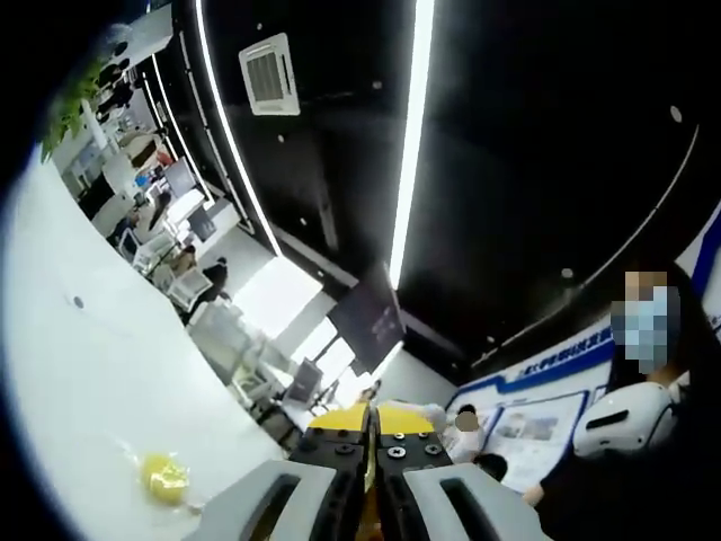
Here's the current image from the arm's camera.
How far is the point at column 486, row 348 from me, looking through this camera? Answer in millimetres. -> 3437 mm
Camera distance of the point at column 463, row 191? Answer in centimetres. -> 181.6 cm
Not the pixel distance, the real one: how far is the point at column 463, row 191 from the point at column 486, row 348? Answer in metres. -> 2.594 m
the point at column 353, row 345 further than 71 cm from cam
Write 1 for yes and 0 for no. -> 1
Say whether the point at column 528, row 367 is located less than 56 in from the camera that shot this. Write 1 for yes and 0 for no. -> 0
